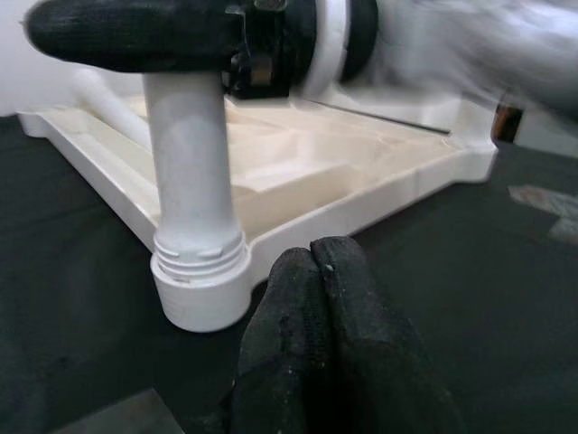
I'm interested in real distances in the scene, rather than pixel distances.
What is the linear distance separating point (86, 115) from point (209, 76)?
1.258ft

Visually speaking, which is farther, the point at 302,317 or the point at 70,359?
the point at 70,359

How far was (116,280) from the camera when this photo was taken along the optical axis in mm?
247

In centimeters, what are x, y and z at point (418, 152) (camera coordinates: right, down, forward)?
(13.6, -7.1, 39.8)

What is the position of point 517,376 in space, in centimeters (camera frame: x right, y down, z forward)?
(11.2, 7.9, 18.4)

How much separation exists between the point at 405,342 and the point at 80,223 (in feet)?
1.064

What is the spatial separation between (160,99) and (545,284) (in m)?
0.260

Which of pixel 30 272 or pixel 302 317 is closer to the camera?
pixel 302 317

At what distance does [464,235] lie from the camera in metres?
0.302

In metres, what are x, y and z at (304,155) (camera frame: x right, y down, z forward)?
(0.014, -0.072, 0.426)

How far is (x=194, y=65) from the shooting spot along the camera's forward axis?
136 millimetres

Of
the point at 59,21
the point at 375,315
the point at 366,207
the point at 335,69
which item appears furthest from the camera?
the point at 366,207

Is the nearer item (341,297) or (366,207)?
(341,297)

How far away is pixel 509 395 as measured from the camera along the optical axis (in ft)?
0.577

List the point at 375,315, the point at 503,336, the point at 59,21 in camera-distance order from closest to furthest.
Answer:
the point at 375,315 < the point at 59,21 < the point at 503,336

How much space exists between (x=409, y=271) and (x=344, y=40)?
0.552 feet

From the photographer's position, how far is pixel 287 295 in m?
0.070

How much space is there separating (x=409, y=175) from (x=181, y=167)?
0.222m

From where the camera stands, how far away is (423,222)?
0.318m

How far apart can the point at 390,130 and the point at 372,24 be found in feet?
1.026

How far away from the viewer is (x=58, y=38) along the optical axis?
11.3 centimetres

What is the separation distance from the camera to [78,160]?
14.54 inches

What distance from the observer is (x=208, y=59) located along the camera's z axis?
134 mm
